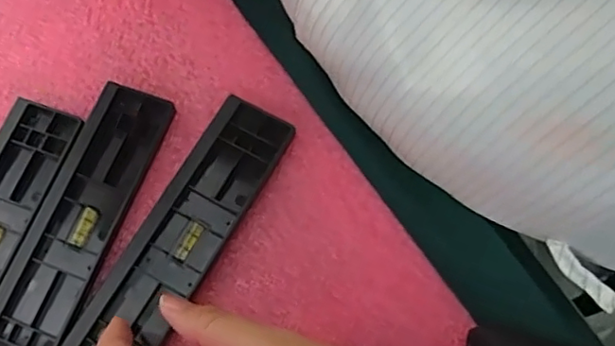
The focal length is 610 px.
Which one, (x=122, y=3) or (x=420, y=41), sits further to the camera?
(x=122, y=3)

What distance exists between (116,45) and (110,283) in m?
0.143

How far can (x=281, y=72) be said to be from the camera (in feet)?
1.123

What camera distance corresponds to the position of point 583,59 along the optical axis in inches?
8.39

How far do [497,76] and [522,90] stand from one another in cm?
1.1

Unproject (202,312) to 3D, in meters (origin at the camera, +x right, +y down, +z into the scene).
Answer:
(-0.046, 0.061, 0.260)

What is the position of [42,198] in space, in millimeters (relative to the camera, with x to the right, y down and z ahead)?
(-139, 13, 312)

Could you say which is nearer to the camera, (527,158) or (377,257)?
(527,158)

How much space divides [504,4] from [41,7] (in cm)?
27.3

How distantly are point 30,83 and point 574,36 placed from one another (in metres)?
0.284

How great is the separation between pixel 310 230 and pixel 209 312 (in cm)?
7.5

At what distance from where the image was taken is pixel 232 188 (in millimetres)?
312

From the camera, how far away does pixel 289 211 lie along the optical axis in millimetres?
315

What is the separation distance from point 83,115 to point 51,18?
0.072 m

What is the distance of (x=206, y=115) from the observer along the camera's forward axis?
1.099ft

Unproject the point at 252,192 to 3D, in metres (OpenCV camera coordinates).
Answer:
(-0.029, 0.010, 0.312)

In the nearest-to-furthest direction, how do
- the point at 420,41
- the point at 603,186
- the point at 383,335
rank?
the point at 603,186 → the point at 420,41 → the point at 383,335

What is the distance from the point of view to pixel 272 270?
30.4 centimetres

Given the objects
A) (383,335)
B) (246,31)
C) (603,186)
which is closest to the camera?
(603,186)

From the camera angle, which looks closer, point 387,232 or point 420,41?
point 420,41

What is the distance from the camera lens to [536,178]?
239 millimetres

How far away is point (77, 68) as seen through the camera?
349mm

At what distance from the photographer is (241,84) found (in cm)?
34.1
